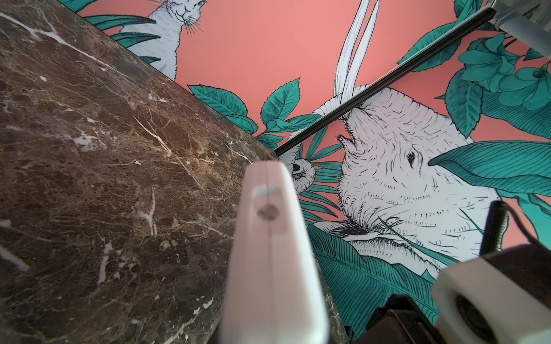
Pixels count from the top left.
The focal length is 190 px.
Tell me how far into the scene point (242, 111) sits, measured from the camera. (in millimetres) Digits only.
711
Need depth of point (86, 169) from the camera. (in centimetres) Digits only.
23.2
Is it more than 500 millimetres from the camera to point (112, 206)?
nope
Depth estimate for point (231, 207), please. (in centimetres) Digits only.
43.8
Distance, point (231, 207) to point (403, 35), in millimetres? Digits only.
811
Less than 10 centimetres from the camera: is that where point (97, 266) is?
nope
